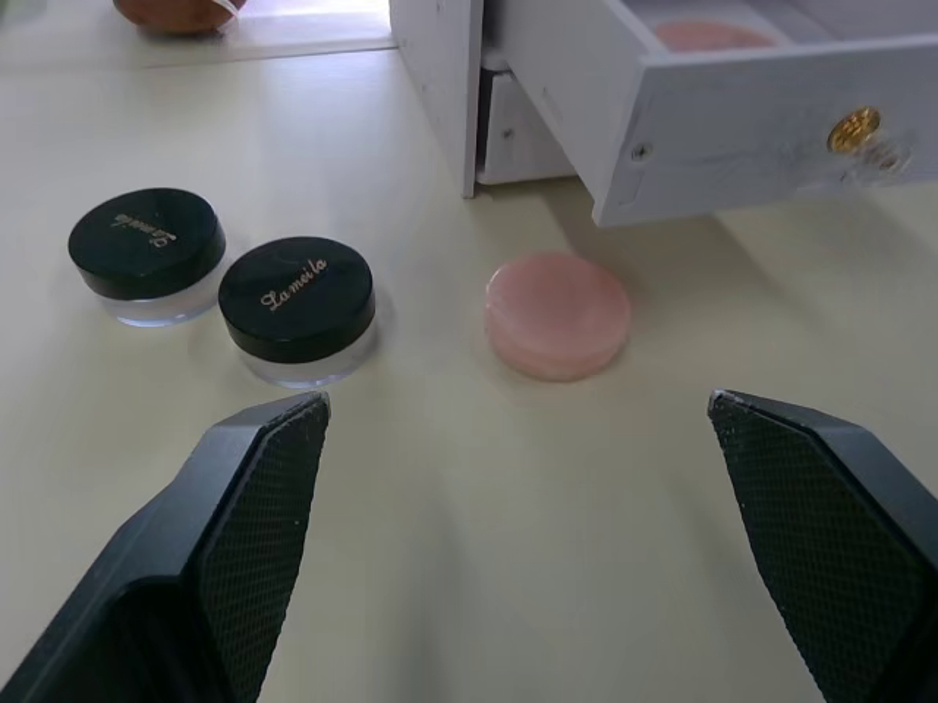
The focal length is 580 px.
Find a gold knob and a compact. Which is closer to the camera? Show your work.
Gold knob: at (855, 131), depth ≈ 16.6 cm
Compact: at (298, 296), depth ≈ 19.8 cm
Compare the depths: 16.6 < 19.8
Closer: gold knob
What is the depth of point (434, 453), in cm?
18.6
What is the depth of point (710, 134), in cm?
15.4
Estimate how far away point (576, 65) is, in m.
0.168
